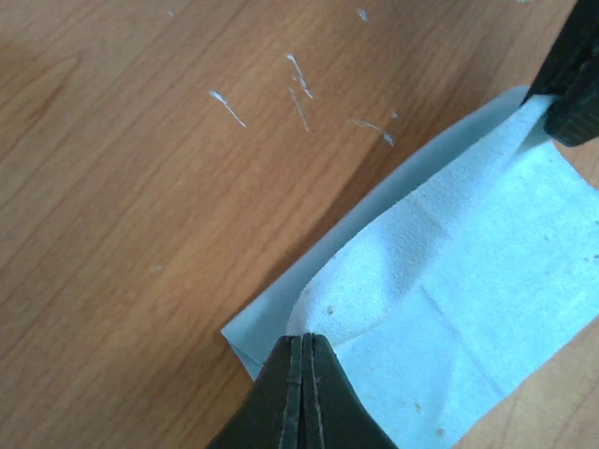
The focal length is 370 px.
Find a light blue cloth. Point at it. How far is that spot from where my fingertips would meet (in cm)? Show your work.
Where the fingertips would meet: pixel (301, 359), depth ~ 9.5 cm
Light blue cloth: pixel (442, 301), depth ~ 11.9 cm
Ahead = object depth - fingertip depth = 11.9 - 9.5 = 2.4 cm
Right of the fingertips ~ 4.6 cm
Down from the fingertips ~ -1.0 cm
Total distance = sqrt(ahead**2 + right**2 + down**2) = sqrt(2.4**2 + 4.6**2 + (-1.0)**2) = 5.3 cm
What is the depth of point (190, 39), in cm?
13.9
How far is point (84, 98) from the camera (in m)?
0.13
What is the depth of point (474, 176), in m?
0.12
